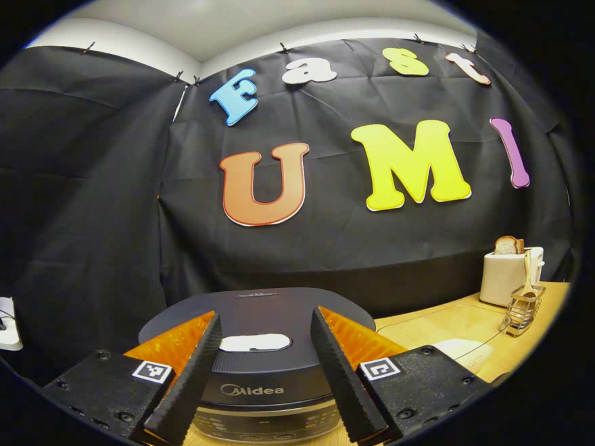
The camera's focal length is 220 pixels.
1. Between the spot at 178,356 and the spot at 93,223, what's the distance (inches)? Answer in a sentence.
From the spot at 178,356 to the spot at 93,223 it is 29.1 in.
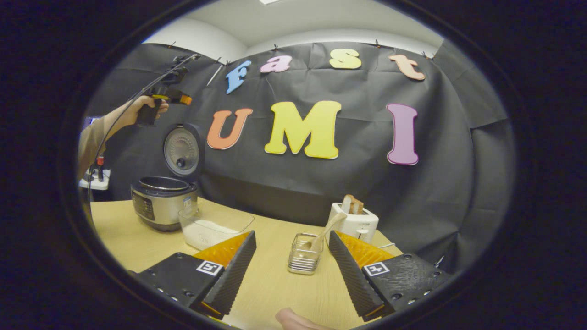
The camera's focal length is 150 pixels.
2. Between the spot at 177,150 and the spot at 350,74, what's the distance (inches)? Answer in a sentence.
From the spot at 177,150 to the spot at 350,74 it is 36.1 in.
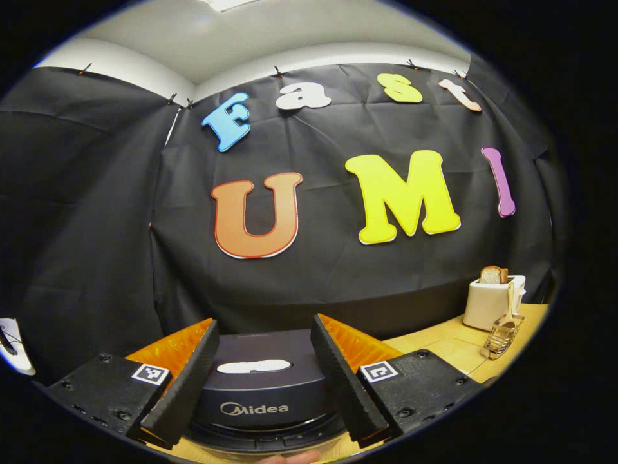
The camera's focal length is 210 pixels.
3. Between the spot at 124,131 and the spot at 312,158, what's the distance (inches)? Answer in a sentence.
From the spot at 124,131 to the spot at 312,158 it is 31.7 in.
